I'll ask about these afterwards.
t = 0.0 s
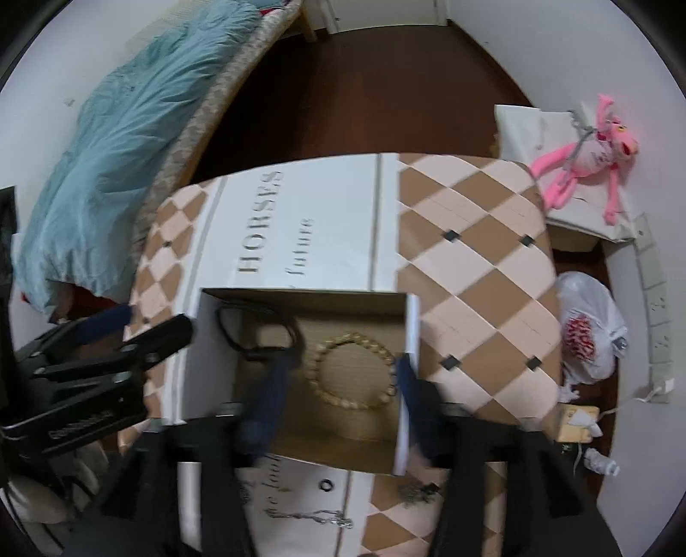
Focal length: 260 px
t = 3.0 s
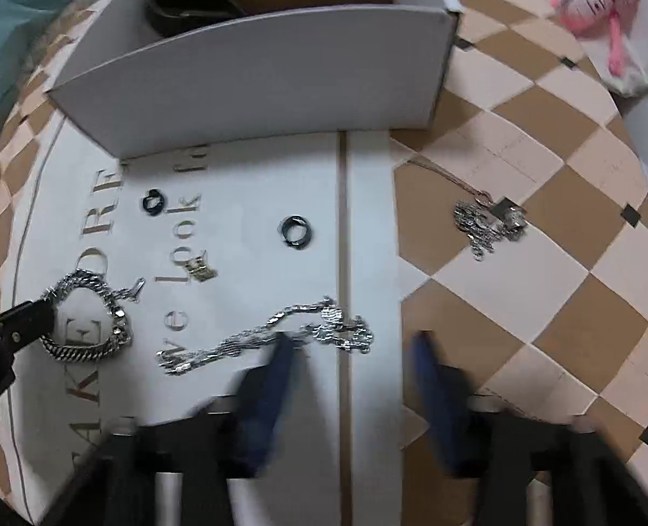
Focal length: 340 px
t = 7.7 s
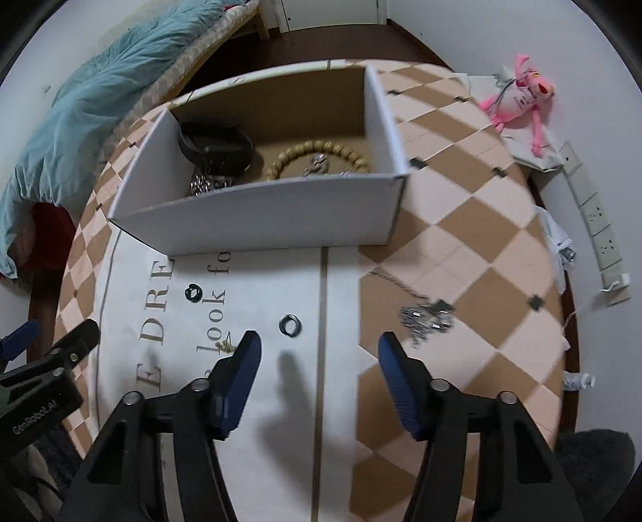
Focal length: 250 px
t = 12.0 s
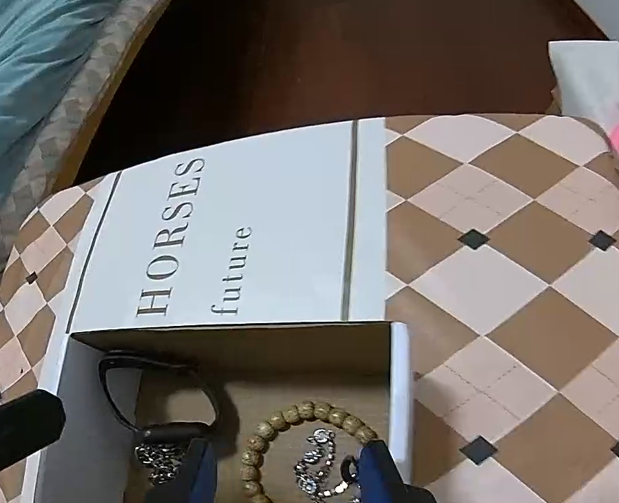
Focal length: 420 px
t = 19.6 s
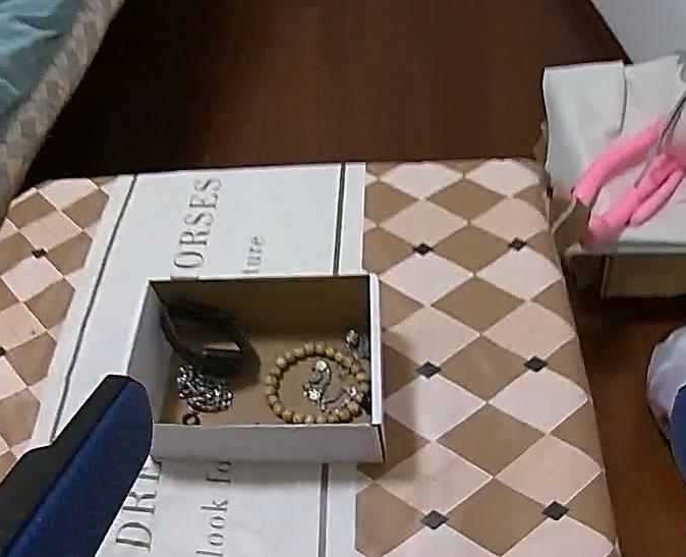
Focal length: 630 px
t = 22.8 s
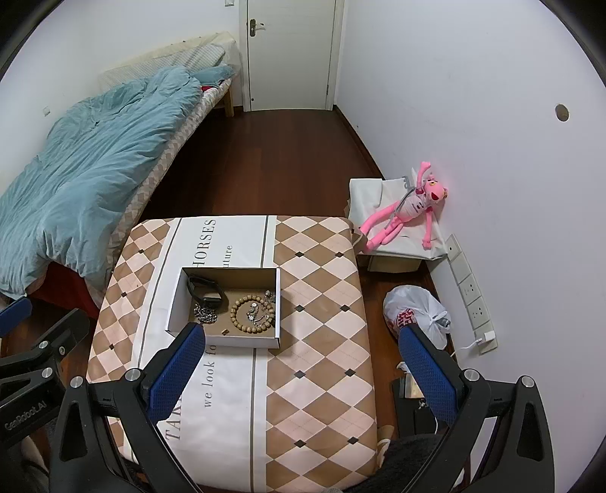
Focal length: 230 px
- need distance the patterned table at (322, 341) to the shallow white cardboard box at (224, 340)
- 0.165 m
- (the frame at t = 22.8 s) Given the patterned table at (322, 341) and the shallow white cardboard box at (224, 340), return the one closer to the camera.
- The shallow white cardboard box
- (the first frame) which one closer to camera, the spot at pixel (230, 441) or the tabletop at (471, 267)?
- The spot at pixel (230, 441)
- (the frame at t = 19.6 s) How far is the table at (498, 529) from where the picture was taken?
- 0.397 m
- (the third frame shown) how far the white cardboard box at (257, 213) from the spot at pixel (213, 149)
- 0.088 m
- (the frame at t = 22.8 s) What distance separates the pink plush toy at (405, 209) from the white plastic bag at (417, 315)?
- 0.412 m
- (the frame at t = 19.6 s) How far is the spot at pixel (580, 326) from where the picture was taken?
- 0.983 m
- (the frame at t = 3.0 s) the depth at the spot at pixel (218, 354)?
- 0.133 m
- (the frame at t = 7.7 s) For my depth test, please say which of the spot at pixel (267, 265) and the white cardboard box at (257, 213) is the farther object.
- The spot at pixel (267, 265)
